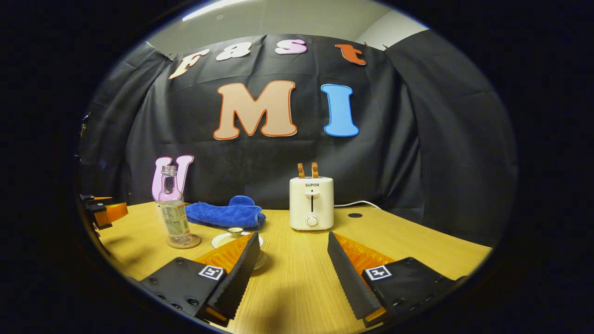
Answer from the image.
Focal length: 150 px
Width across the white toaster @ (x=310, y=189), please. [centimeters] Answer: I'd say 12.3cm.
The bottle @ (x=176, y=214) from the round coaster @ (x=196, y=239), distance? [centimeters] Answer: roughly 9.8cm
